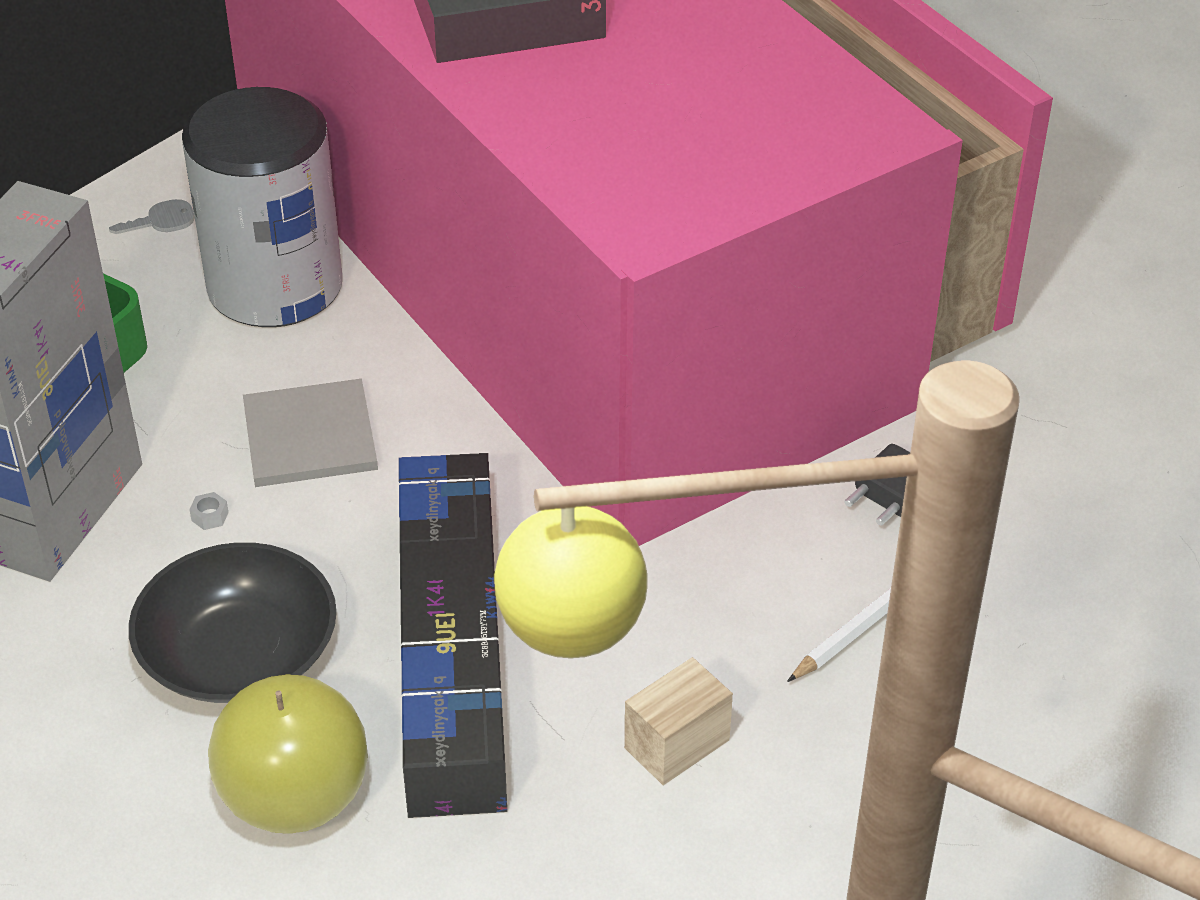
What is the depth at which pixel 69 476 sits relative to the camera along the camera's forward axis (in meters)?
1.04

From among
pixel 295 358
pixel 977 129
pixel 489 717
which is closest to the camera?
pixel 489 717

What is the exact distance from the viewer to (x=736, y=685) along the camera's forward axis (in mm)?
1010

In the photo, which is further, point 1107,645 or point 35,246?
point 1107,645

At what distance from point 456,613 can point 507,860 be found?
0.12m

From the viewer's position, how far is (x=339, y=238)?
1.24m

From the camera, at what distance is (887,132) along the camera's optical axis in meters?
1.02

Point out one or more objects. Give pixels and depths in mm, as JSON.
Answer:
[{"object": "ball", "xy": [571, 583], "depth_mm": 552}, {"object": "bowl", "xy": [231, 619], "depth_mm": 1032}]

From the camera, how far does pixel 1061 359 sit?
1166mm

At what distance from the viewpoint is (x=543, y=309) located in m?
1.03

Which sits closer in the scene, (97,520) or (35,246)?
(35,246)

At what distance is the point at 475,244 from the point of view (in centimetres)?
107.3

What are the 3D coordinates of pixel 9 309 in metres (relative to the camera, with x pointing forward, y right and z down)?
(0.953, -0.256, -0.061)

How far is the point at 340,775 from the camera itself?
0.92 meters

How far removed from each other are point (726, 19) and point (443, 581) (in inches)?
12.43

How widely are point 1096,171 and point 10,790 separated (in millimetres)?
704

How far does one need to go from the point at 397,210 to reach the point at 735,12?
20.2 centimetres

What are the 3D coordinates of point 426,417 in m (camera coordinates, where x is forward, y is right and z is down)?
(1.134, -0.089, -0.017)
